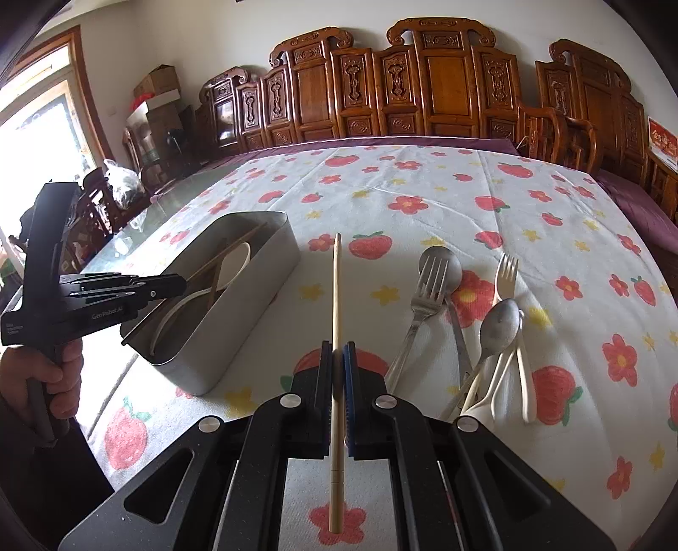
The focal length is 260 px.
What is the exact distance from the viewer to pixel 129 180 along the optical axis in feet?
4.325

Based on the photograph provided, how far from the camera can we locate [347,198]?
0.390m

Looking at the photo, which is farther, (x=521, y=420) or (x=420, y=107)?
(x=420, y=107)

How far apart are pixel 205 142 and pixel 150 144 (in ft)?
1.474

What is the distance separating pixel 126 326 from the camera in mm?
201

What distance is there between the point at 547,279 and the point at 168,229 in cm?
67.9

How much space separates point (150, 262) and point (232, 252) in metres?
0.246

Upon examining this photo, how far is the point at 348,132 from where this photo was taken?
1.176 meters

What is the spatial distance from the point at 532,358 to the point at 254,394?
222 millimetres

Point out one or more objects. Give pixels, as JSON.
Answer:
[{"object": "black pistol handle", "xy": [42, 237]}]

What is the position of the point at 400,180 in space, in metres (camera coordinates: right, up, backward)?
(0.108, 0.181, -0.411)

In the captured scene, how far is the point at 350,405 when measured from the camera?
7.9cm

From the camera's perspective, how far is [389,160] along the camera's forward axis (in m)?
0.493

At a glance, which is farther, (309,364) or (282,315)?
(282,315)

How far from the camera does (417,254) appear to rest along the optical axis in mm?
267

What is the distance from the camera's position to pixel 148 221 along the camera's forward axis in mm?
615

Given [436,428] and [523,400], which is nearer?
[436,428]

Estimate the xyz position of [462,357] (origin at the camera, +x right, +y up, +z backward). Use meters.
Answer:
(0.093, -0.053, -0.174)
